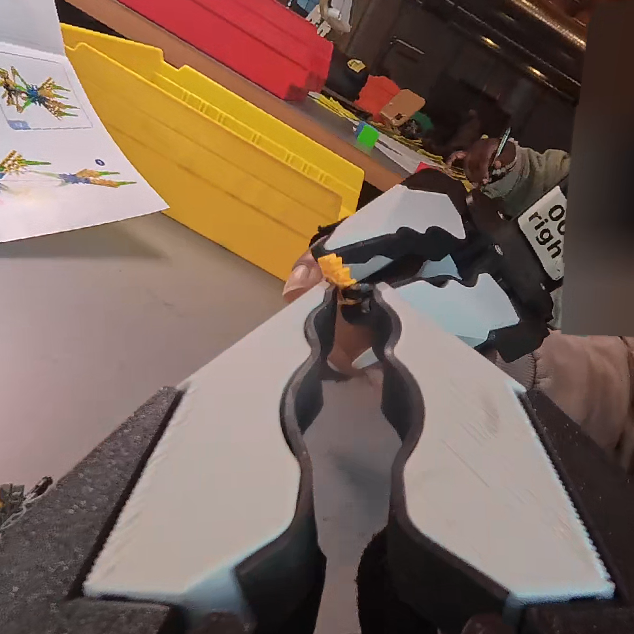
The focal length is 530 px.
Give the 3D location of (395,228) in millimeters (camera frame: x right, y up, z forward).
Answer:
(28, 29, 180)

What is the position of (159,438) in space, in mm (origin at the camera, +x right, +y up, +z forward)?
(-25, -20, 87)

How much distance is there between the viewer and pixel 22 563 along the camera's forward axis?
6.8cm

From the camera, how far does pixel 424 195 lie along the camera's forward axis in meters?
0.217

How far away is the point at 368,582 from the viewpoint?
24.2 cm

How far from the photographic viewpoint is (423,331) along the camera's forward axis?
0.112m

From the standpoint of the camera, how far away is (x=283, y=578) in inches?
2.72

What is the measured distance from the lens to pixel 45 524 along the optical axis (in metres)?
0.073

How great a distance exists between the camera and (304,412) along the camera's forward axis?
0.099 m

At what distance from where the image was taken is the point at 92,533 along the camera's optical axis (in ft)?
0.235

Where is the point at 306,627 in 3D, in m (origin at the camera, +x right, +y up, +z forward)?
(-0.003, -0.128, 0.210)

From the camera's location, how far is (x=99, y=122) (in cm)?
44.8
